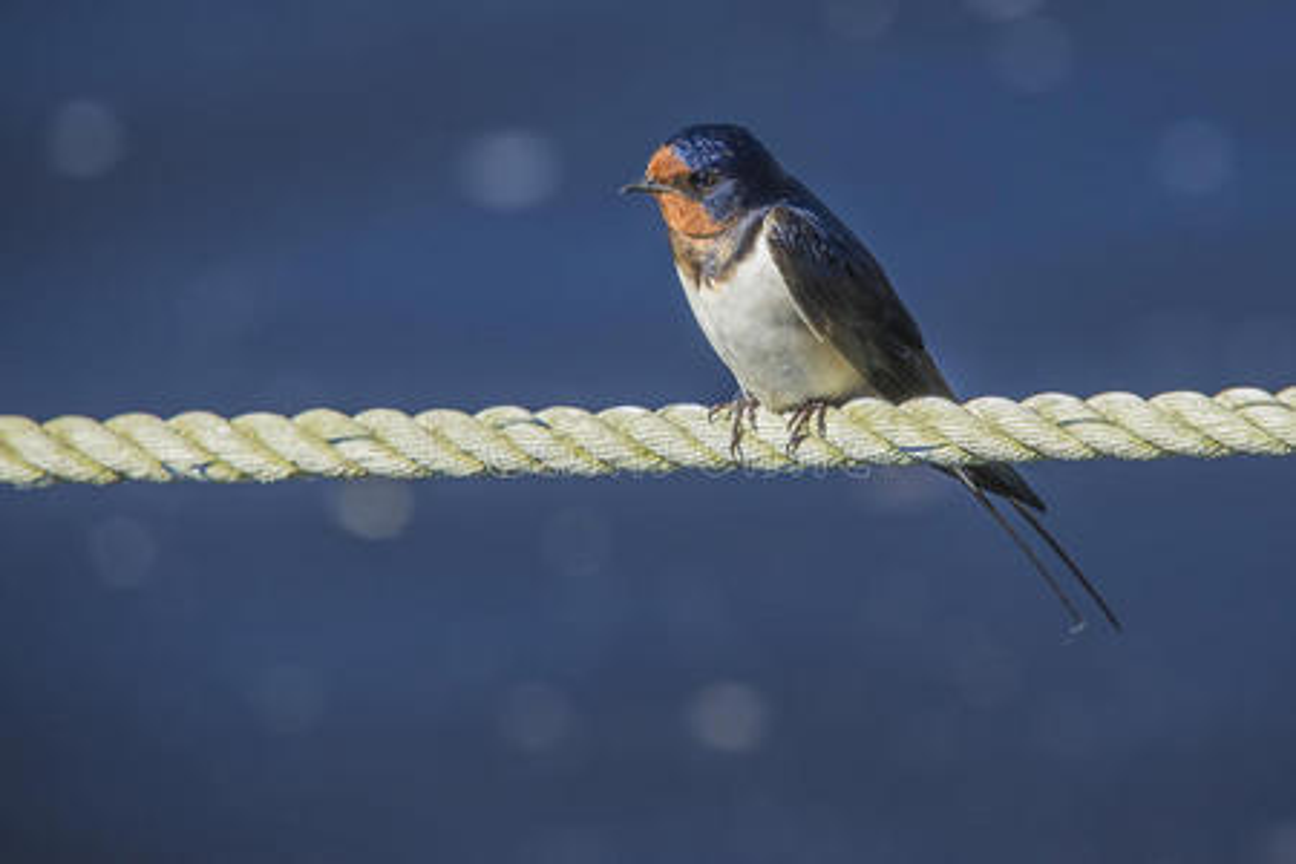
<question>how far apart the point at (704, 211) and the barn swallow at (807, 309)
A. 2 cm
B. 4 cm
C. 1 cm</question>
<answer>B.</answer>
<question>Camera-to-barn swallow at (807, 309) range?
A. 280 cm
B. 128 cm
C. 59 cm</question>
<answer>C.</answer>
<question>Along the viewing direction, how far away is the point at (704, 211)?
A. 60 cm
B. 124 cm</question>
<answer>A.</answer>
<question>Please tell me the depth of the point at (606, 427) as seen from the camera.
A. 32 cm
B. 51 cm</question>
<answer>B.</answer>
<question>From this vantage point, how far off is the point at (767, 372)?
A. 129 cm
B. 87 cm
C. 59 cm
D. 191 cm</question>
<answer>C.</answer>
